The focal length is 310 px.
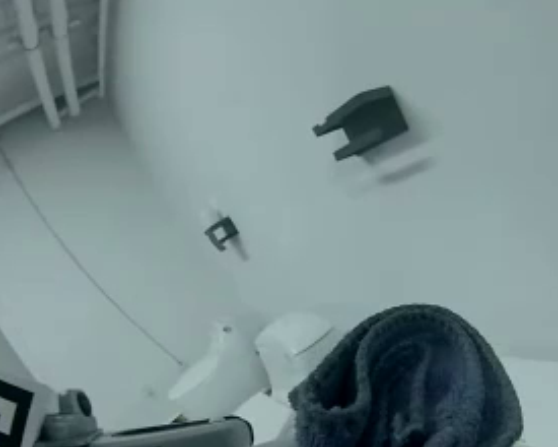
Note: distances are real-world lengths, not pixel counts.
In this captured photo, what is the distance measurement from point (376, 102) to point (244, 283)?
5.036 feet

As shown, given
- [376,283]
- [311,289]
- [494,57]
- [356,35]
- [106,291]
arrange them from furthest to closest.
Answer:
[106,291]
[311,289]
[376,283]
[356,35]
[494,57]

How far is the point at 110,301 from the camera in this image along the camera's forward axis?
2.343m

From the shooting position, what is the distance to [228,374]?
5.613 ft

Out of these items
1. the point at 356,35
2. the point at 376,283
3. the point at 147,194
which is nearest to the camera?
the point at 356,35

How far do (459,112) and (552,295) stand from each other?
1.348ft

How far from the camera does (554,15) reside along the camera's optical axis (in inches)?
11.22

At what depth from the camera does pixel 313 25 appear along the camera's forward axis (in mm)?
671

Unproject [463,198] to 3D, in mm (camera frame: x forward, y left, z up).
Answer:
(538, -360, 63)

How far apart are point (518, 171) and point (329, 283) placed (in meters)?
0.795

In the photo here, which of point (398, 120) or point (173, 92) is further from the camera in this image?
point (173, 92)

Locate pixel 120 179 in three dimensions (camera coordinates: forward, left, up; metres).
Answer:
(2.565, 1.293, 0.372)

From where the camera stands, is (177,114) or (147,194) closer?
(177,114)

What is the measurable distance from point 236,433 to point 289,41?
82.5cm

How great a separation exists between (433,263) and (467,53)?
46.6 cm

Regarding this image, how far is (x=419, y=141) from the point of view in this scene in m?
0.576

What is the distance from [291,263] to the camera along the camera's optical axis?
1.287 meters

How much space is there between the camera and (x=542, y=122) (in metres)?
0.359

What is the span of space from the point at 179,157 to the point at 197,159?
9.93 inches

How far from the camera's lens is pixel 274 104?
35.75 inches

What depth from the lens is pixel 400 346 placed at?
0.271ft

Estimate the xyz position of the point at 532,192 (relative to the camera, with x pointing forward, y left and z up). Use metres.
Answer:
(0.411, -0.425, 0.073)
